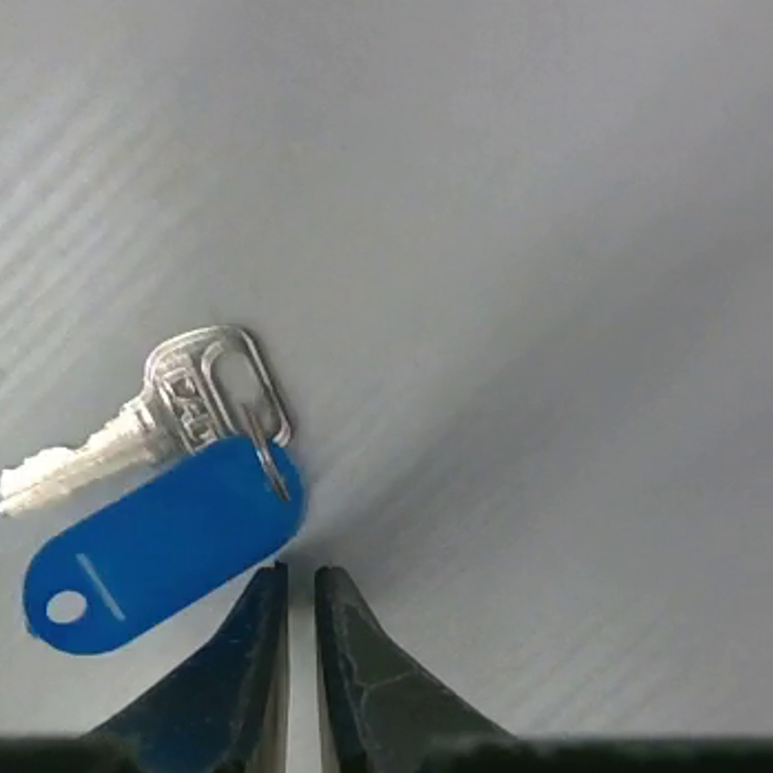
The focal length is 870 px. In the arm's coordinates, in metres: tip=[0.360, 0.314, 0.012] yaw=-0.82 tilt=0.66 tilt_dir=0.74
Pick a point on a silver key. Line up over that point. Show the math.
Silver key: pixel (189, 406)
Where the gripper would land: (303, 576)
Offset right in the picture: about -0.019 m
Offset up in the picture: about 0.031 m
Picture right, in the arm's axes = (cos(yaw), sin(yaw)) = (cos(-0.82), sin(-0.82)) = (0.682, -0.731)
Picture up, in the arm's axes = (-sin(yaw), cos(yaw)) = (0.731, 0.682)
Move = offset right * picture right + offset up * picture up = -0.019 * (0.682, -0.731) + 0.031 * (0.731, 0.682) = (0.010, 0.035) m
Target = tip + move = (0.360, 0.314) + (0.010, 0.035) = (0.370, 0.349) m
Distance to move = sqrt(0.010^2 + 0.035^2) = 0.036 m
Lined up already (within 0.02 m)? 0.036 >= 0.02, so no
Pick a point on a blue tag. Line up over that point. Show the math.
Blue tag: pixel (149, 554)
Where the gripper would land: (303, 576)
Offset right in the picture: about -0.025 m
Offset up in the picture: about 0.008 m
Picture right, in the arm's axes = (cos(yaw), sin(yaw)) = (cos(-0.82), sin(-0.82)) = (0.682, -0.731)
Picture up, in the arm's axes = (-sin(yaw), cos(yaw)) = (0.731, 0.682)
Move = offset right * picture right + offset up * picture up = -0.025 * (0.682, -0.731) + 0.008 * (0.731, 0.682) = (-0.011, 0.024) m
Target = tip + move = (0.360, 0.314) + (-0.011, 0.024) = (0.349, 0.338) m
Distance to move = sqrt((-0.011)^2 + 0.024^2) = 0.026 m
Lined up already (within 0.02 m)? 0.026 >= 0.02, so no
